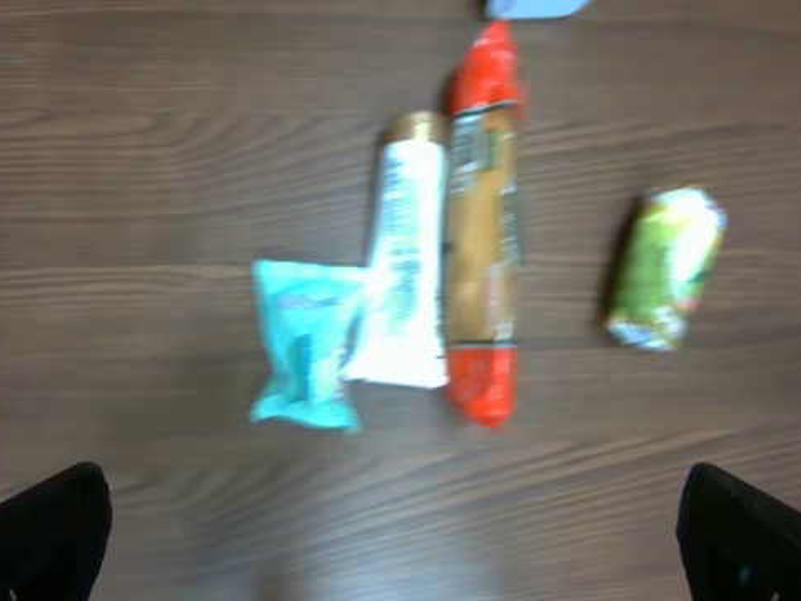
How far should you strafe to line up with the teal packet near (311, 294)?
5.8 cm to the left.

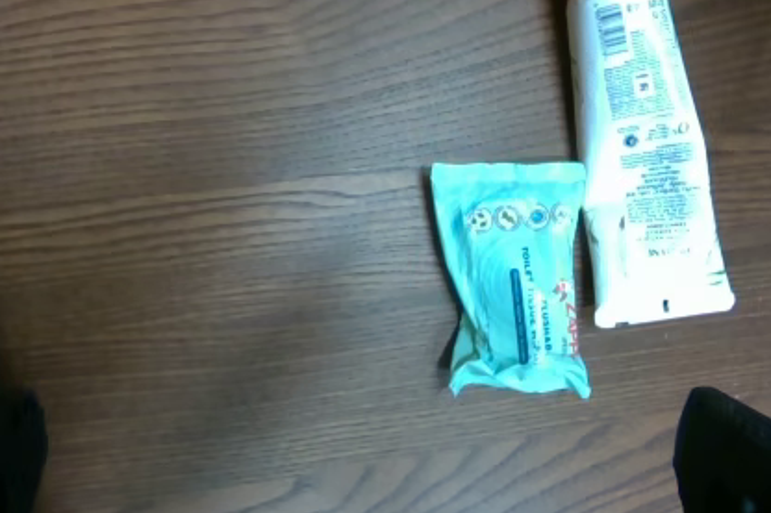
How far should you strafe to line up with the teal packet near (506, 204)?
8.3 cm to the right.

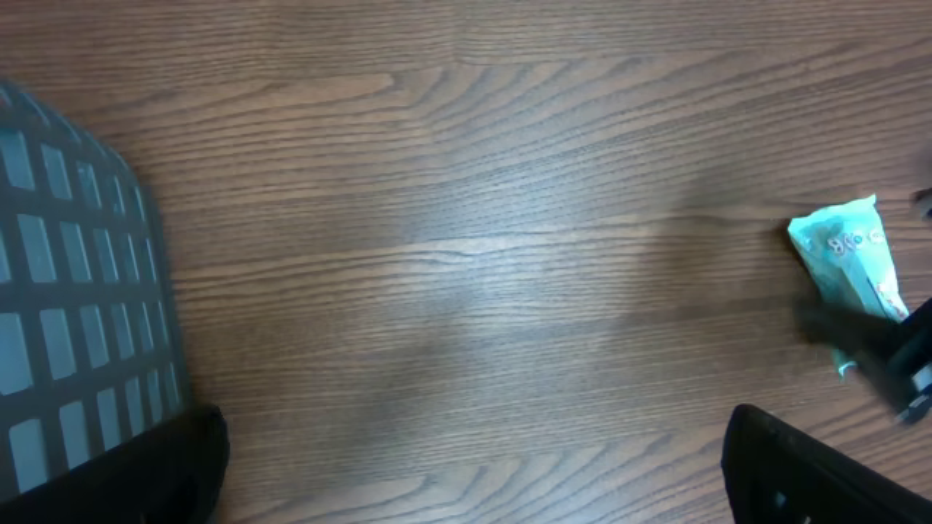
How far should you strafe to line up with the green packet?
27.3 cm to the right.

